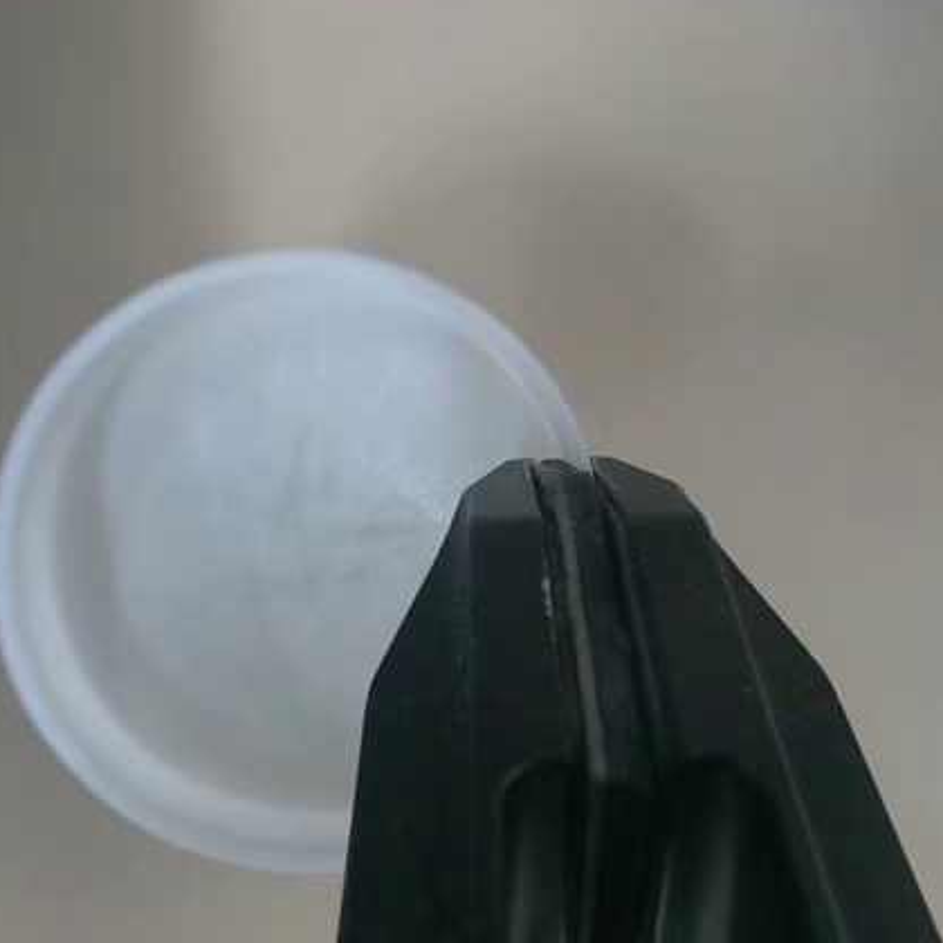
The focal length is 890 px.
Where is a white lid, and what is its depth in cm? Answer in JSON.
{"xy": [234, 472], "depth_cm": 10.5}
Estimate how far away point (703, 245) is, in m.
0.125
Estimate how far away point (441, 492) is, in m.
0.106
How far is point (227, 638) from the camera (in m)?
0.103
